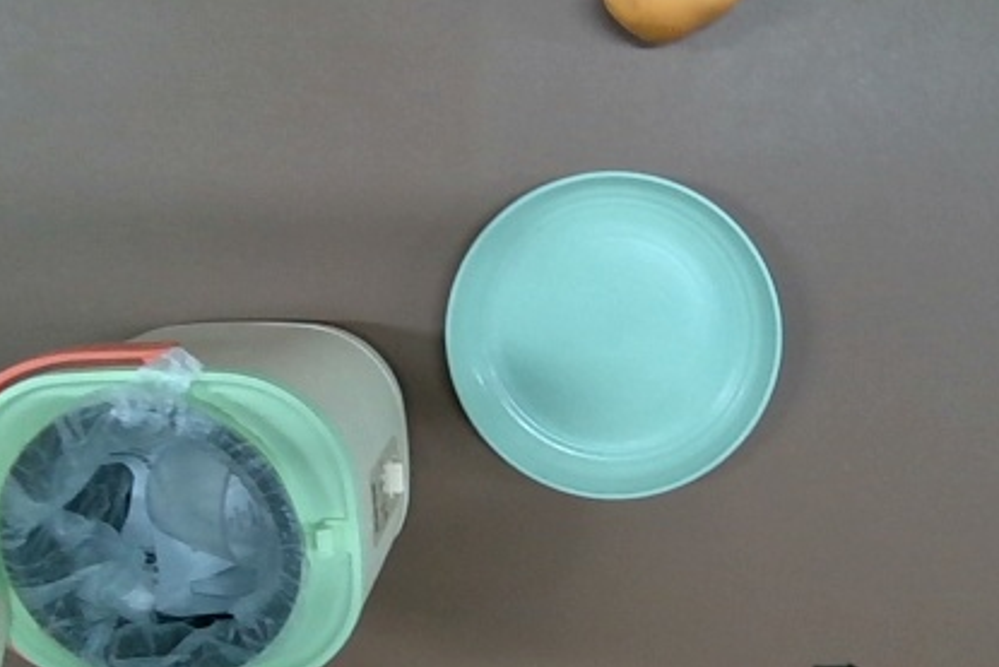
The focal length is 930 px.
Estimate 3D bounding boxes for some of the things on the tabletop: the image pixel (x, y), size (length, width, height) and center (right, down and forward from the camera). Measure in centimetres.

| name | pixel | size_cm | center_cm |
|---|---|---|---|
| turquoise plate | [610, 335] | [19.4, 19.4, 1.8] | [7.0, 0.2, 56.2] |

